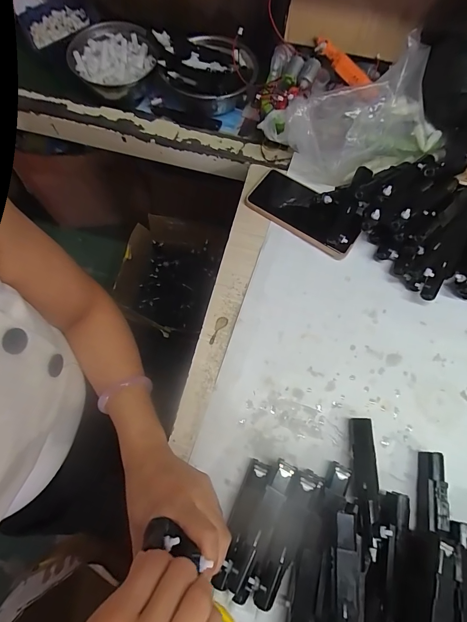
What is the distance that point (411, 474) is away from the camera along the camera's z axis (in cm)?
36.2

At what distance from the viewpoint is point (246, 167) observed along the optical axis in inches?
20.06

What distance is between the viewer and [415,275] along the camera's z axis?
16.07 inches

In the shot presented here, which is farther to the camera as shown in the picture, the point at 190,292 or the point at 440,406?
the point at 190,292

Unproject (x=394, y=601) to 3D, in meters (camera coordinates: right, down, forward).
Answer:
(0.145, 0.262, 0.287)

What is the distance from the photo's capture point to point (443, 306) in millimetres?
430

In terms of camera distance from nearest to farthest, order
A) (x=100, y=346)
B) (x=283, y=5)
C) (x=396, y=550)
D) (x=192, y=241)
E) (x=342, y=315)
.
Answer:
(x=396, y=550) < (x=100, y=346) < (x=342, y=315) < (x=283, y=5) < (x=192, y=241)

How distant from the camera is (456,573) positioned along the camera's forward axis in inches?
10.61

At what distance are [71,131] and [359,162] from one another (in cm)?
46.9

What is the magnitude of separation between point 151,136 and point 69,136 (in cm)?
15.4

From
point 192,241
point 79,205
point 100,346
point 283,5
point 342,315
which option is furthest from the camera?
point 79,205

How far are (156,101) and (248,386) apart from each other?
487 millimetres

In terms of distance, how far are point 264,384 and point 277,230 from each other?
222 millimetres

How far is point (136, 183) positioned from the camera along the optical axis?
89.6 centimetres

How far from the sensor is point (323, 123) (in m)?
0.446

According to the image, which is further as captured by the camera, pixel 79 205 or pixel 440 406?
pixel 79 205

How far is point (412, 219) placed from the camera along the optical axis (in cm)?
42.3

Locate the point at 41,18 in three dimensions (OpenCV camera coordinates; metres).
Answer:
(-0.330, -0.503, 0.548)

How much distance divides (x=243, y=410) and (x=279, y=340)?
0.317 ft

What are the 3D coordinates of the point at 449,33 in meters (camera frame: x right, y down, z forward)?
(0.265, -0.341, 0.392)

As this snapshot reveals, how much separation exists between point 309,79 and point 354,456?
0.514 m

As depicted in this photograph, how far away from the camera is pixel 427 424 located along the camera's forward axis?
381 millimetres

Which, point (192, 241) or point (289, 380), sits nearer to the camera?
point (289, 380)
